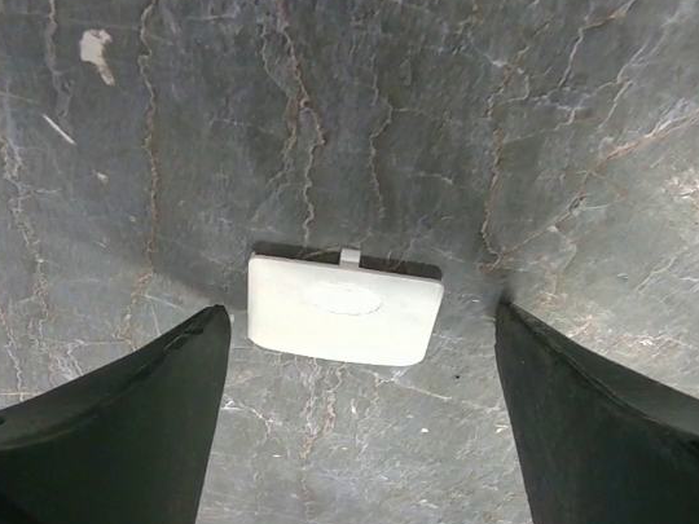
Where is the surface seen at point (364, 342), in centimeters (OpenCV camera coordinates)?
(0.4, 2.2, 15.2)

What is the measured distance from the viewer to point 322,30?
9.9 centimetres

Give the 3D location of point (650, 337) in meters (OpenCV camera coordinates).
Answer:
(0.083, 0.021, 0.151)

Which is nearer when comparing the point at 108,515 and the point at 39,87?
the point at 108,515

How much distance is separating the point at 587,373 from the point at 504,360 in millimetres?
48

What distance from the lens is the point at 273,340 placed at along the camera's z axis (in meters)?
0.16

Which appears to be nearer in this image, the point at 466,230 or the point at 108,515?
the point at 108,515

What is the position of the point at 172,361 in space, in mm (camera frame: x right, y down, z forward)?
(-34, 19, 108)

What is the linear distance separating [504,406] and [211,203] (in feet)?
0.38

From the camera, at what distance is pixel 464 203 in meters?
0.12

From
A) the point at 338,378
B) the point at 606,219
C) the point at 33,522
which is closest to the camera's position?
the point at 33,522

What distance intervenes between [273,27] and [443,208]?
0.05 meters

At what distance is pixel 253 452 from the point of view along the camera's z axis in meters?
0.22

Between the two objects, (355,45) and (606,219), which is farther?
(606,219)

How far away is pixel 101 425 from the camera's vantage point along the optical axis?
8.0 centimetres

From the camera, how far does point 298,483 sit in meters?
0.24

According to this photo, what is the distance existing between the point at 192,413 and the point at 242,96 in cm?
6.7

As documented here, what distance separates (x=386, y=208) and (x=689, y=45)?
65 mm

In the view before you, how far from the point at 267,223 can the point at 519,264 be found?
0.203ft

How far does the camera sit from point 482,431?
197mm

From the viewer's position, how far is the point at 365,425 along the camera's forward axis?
19.9 centimetres

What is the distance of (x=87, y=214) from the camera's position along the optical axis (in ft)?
0.45

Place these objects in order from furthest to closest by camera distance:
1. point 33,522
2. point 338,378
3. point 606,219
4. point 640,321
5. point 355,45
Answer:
point 338,378 > point 640,321 > point 606,219 > point 355,45 > point 33,522
